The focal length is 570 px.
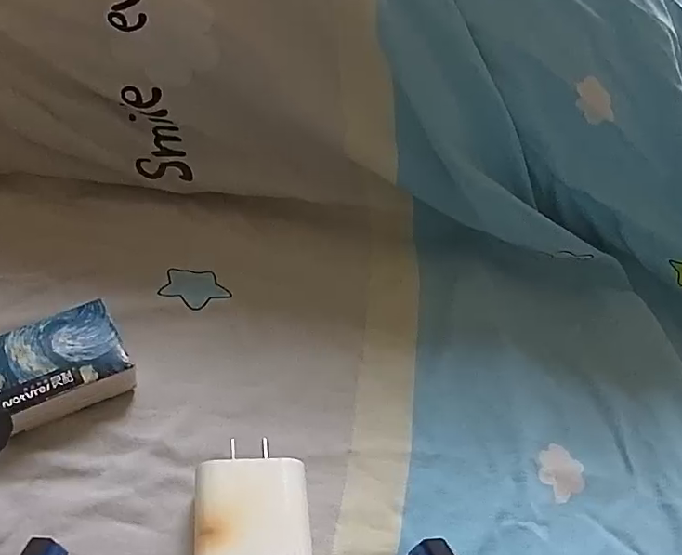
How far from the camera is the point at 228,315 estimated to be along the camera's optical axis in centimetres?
27.3

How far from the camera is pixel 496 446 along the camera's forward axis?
0.824ft

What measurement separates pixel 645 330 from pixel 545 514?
0.484 feet

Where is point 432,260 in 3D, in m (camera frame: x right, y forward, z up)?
(0.053, 0.332, 0.011)

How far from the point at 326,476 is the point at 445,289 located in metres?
0.135

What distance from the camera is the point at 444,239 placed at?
34.3 centimetres

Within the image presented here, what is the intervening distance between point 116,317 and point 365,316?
12.4 cm

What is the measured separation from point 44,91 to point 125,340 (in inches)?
5.96

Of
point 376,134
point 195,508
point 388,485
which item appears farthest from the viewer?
point 376,134

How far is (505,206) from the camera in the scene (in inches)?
11.84

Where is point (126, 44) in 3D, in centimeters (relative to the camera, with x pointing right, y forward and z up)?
(-10.1, 26.1, 12.4)

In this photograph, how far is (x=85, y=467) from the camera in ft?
0.662

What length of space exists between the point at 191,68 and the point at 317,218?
11.5 cm

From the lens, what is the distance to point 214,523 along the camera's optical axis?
0.177m

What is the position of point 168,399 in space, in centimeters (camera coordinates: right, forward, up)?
(-7.4, 23.3, -5.2)

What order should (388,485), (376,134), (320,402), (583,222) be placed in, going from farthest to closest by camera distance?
(583,222), (376,134), (320,402), (388,485)

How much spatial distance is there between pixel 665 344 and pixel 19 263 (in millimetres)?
377

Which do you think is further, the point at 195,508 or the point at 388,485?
the point at 388,485

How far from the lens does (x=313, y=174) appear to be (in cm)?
31.0

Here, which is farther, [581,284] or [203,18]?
[581,284]

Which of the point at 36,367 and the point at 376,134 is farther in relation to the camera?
the point at 376,134

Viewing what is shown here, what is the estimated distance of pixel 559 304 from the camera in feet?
1.068

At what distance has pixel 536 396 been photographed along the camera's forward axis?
27.7 centimetres
